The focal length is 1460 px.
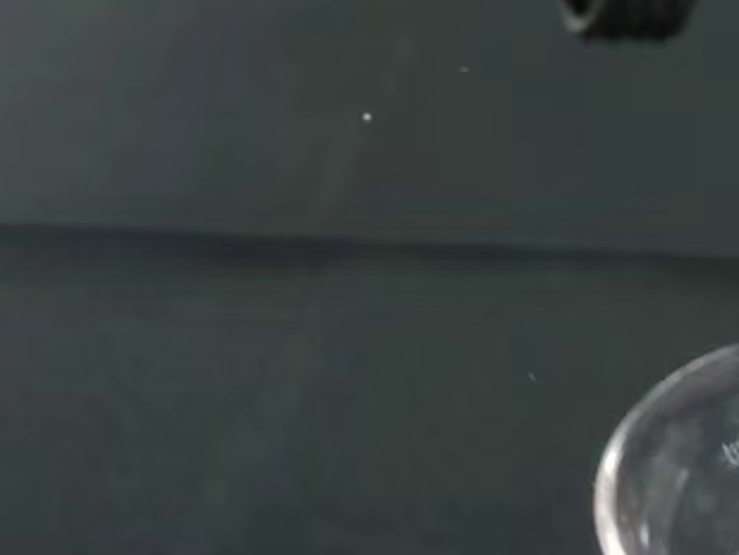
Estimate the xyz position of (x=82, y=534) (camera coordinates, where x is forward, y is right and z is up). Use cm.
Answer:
(41.5, -7.9, -7.1)

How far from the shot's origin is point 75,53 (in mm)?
608

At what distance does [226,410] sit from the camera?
0.434 meters

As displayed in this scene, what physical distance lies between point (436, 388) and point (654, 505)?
0.151 m

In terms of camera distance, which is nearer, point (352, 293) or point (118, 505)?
point (118, 505)

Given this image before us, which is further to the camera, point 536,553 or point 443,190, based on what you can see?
point 443,190

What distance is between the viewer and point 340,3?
0.580 m

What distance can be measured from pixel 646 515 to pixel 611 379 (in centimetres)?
13.4

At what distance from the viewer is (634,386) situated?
393 millimetres

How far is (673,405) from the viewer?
0.869 ft

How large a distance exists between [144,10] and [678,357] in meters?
0.313

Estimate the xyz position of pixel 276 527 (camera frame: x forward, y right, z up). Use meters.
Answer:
(0.396, -0.025, -0.067)

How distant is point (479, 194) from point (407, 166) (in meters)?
0.033

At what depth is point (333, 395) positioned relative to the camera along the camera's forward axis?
42.5 centimetres

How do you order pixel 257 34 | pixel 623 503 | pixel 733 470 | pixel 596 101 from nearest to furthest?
pixel 623 503 → pixel 733 470 → pixel 596 101 → pixel 257 34

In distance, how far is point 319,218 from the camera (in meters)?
0.487

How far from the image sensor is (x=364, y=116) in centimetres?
52.1

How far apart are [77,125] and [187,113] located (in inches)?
1.79

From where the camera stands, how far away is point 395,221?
474mm

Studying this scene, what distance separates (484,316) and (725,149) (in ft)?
0.316

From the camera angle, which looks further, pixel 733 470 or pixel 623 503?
pixel 733 470

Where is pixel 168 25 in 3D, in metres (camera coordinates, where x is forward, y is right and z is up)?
(0.603, -0.080, 0.102)

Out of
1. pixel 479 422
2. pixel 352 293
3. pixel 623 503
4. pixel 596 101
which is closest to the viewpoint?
pixel 623 503
